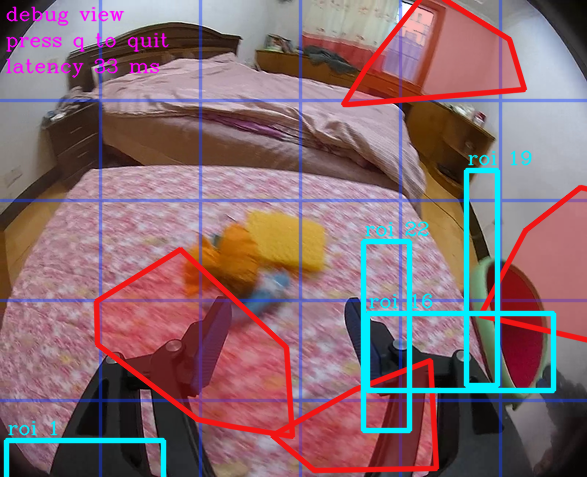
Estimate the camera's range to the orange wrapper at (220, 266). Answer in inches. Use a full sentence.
Measured from the camera, the orange wrapper at (220, 266) is 6.7 in away.
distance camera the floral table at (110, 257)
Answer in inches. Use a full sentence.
Along the camera's viewing axis, the floral table at (110, 257) is 6.8 in out.
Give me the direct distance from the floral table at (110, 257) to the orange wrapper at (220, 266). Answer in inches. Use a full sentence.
The orange wrapper at (220, 266) lies at a distance from the floral table at (110, 257) of about 5.0 in.
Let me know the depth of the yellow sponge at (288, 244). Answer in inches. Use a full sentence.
From the lens, the yellow sponge at (288, 244) is about 8.2 in away.
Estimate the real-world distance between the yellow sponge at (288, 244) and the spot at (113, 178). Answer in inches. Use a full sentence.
The actual distance between the yellow sponge at (288, 244) and the spot at (113, 178) is close to 11.4 in.
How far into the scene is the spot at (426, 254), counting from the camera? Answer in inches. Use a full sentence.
The distance from the camera to the spot at (426, 254) comes out to 10.2 in.
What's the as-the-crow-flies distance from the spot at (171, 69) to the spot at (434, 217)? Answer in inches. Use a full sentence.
The 3D distance between the spot at (171, 69) and the spot at (434, 217) comes to 95.1 in.
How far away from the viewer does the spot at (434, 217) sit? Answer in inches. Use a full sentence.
From where the picture was taken, the spot at (434, 217) is about 57.8 in away.
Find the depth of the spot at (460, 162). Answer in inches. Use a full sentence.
The camera sees the spot at (460, 162) at a depth of 73.7 in.
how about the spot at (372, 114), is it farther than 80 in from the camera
No.
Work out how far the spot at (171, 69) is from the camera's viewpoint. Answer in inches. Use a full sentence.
From where the picture was taken, the spot at (171, 69) is about 48.7 in away.
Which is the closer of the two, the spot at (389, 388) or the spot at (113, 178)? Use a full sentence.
Of the spot at (389, 388) and the spot at (113, 178), the one in front from the camera's view is the spot at (389, 388).
